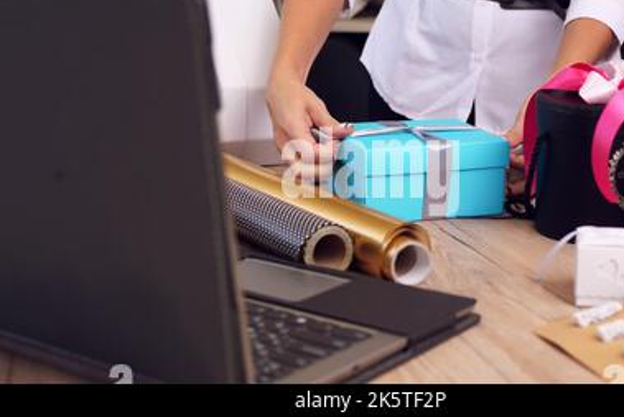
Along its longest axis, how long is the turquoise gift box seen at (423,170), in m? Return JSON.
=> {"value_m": 0.20}
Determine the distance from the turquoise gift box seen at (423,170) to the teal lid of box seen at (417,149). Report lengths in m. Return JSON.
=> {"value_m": 0.03}
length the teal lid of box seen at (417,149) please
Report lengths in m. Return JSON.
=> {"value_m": 0.20}
